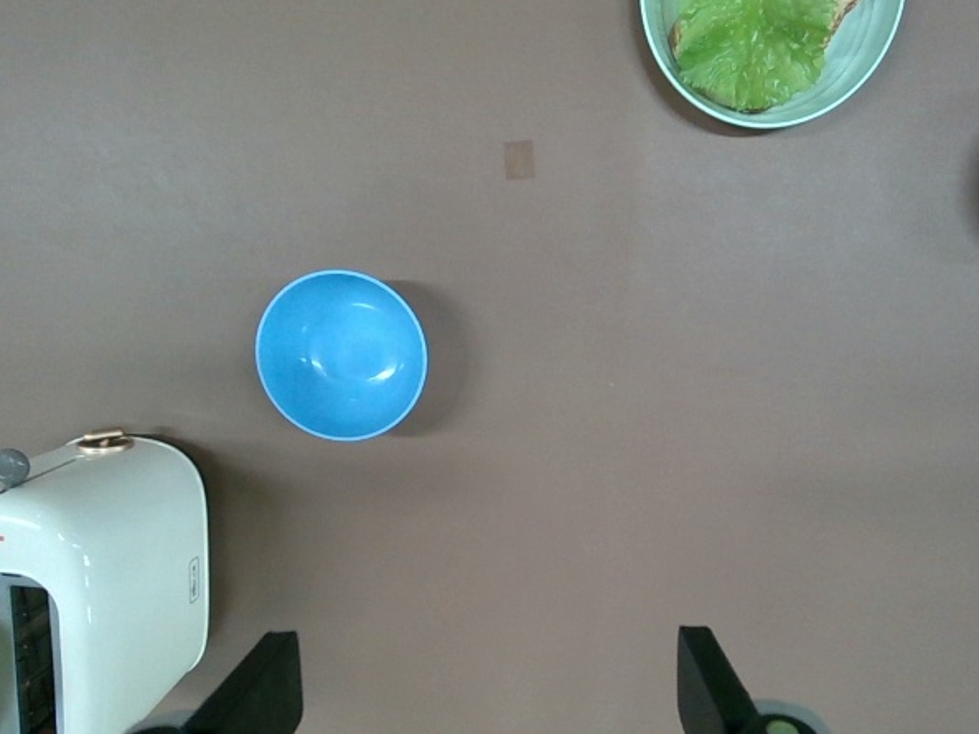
Q: If the gripper shifted slightly right, as seen from its camera, would its distance to the toaster become larger or smaller?
A: larger
Q: Tapping the blue bowl at <341, 352> on its left edge sends it which way, toward the centre or away from the centre of the image?
A: toward the centre
Q: Which side edge, left or right, would the toaster leave the frame through if it took the shortest horizontal path out?
A: left
